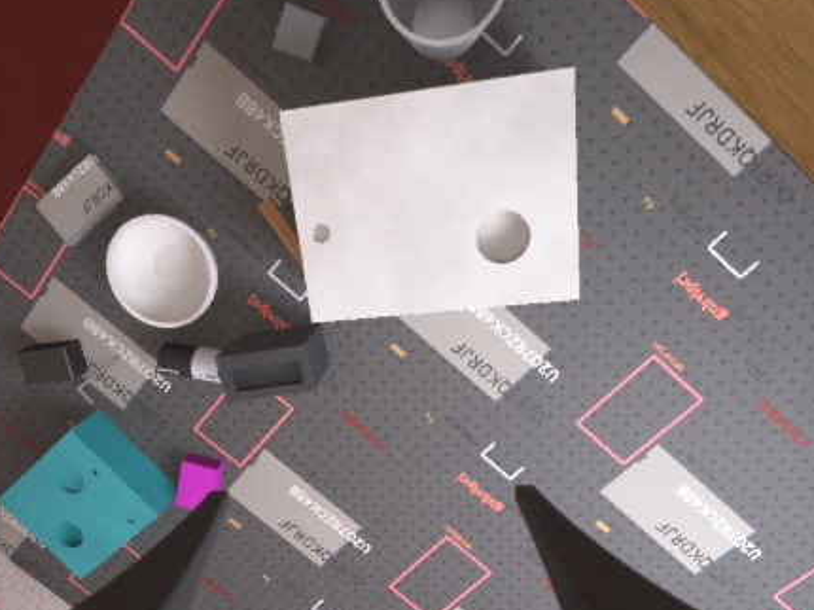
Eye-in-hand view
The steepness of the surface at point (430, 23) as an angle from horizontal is 0 deg.
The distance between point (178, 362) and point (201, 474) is 10.6 cm.
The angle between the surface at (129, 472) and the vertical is 1 deg.
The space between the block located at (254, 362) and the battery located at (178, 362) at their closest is 1.3 cm.
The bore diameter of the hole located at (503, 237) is 3.2 cm.
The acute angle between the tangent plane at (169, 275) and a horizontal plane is 1 deg.
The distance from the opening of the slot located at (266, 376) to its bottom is 0.8 cm.
